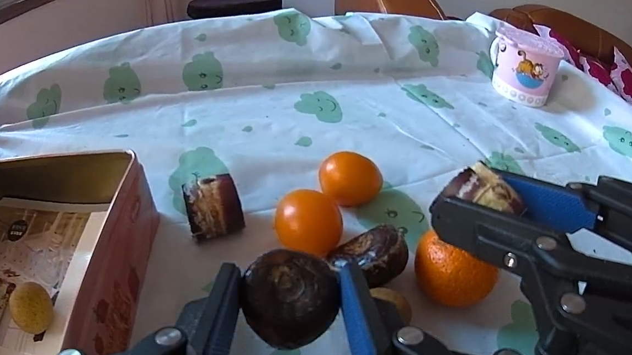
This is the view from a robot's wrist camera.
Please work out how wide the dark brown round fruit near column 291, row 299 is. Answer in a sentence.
The real width of the dark brown round fruit near column 291, row 299 is roughly 3.4 centimetres.

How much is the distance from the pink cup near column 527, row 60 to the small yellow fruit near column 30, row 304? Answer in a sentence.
As the crow flies, the pink cup near column 527, row 60 to the small yellow fruit near column 30, row 304 is 51.0 centimetres.

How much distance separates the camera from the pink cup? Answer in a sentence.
The pink cup lies at roughly 31.8 centimetres from the camera.

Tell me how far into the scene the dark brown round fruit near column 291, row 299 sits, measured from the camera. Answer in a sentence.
The scene depth at the dark brown round fruit near column 291, row 299 is 10.9 centimetres.

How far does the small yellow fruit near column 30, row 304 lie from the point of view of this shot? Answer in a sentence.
The small yellow fruit near column 30, row 304 is at a depth of 12.2 centimetres.

